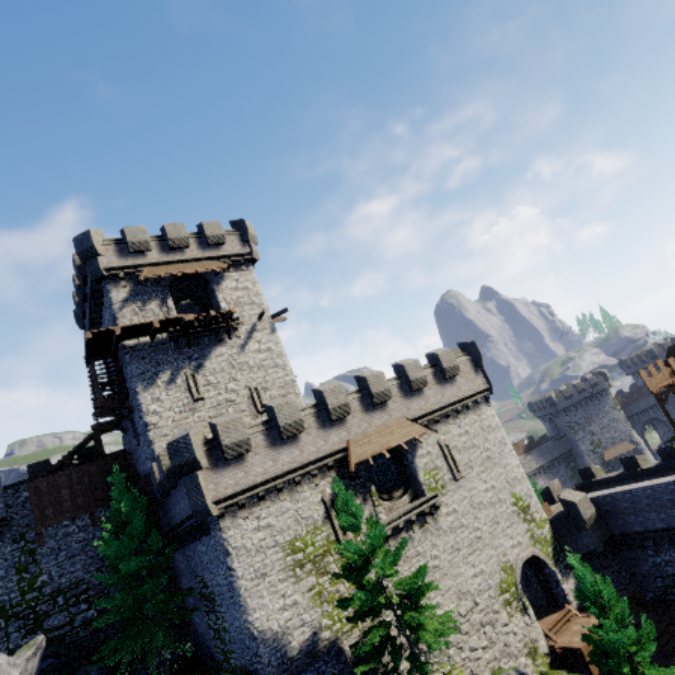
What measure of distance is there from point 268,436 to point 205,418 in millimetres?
6719

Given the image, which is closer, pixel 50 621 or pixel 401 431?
pixel 401 431

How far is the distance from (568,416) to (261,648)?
223 feet

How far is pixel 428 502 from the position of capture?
2790 centimetres

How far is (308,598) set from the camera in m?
23.9

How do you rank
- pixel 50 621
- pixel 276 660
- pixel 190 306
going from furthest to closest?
pixel 190 306 > pixel 50 621 > pixel 276 660

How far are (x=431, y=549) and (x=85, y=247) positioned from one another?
1085 inches

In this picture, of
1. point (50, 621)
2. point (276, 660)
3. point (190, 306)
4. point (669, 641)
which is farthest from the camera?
point (190, 306)

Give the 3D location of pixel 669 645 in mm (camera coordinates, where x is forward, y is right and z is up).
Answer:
(24592, 17364, -16061)

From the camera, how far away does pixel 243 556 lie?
23.5 meters

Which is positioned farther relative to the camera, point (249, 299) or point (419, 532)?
point (249, 299)

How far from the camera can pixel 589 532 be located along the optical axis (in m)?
30.6

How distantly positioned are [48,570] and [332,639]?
18.6 meters

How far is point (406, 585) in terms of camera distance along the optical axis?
2135 centimetres

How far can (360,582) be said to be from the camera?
21854mm

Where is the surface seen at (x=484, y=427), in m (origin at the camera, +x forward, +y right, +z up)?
(32.33, 10.05, -6.08)

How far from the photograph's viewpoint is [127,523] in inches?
1166

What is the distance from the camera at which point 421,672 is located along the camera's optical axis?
19.8m

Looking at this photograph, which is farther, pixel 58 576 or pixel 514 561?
pixel 58 576

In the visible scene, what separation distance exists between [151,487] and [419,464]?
1571cm

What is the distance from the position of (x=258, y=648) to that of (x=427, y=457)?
12963mm

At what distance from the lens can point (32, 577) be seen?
31.2m

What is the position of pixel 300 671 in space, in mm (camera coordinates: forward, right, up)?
(22450, -1478, -14554)
